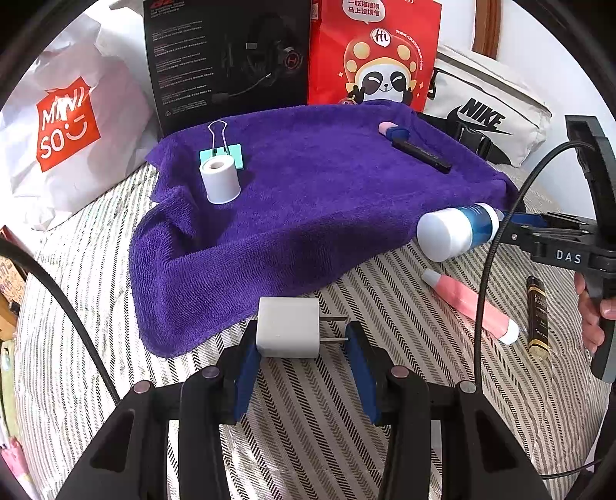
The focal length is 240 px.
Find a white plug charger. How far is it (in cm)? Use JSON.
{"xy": [288, 327], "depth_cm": 10.4}
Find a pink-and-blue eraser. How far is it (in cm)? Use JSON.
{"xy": [392, 131], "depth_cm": 25.9}
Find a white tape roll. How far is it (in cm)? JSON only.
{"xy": [219, 181], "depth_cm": 16.3}
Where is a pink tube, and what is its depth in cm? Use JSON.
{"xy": [469, 306], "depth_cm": 12.4}
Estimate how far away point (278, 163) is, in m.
0.216
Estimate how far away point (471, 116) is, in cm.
28.8
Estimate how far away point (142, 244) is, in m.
0.106
